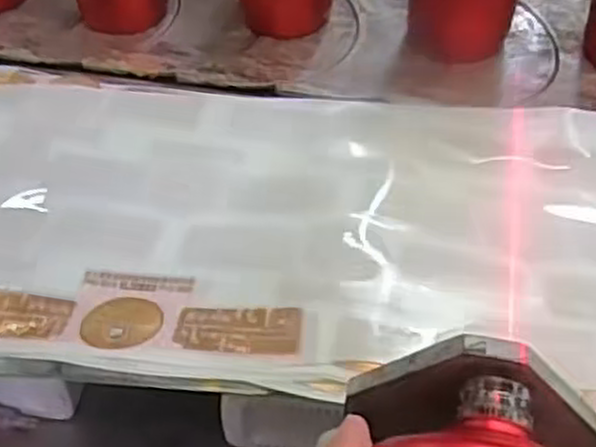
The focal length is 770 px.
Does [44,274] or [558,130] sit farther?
[558,130]

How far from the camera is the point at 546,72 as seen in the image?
583mm

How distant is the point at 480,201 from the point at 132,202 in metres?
0.196

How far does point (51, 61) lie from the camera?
0.581m

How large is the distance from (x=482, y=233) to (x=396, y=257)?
54 mm

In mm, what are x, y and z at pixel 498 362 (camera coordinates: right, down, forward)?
(70, 48, 283)

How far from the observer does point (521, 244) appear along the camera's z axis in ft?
1.372

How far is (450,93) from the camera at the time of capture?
56.1cm

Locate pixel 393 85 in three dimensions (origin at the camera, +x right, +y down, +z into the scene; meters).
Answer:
(0.070, -0.102, 0.570)

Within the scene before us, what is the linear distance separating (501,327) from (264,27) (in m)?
0.332

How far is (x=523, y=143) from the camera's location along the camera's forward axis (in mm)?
476

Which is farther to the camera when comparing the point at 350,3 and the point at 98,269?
the point at 350,3

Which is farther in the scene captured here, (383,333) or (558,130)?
(558,130)

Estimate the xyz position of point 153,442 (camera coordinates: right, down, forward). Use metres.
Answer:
(-0.073, 0.110, 0.394)

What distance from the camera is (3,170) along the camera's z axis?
0.456m

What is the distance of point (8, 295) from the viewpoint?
0.399m

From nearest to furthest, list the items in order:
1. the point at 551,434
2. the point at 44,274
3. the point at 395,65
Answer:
1. the point at 551,434
2. the point at 44,274
3. the point at 395,65

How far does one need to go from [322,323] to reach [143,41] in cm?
33.3

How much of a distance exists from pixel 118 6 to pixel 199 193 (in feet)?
0.762

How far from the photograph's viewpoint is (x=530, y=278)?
40.2 centimetres

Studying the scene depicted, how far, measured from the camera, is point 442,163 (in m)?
0.458

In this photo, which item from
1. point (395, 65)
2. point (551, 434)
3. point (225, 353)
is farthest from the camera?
point (395, 65)

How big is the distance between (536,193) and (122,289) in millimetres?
236
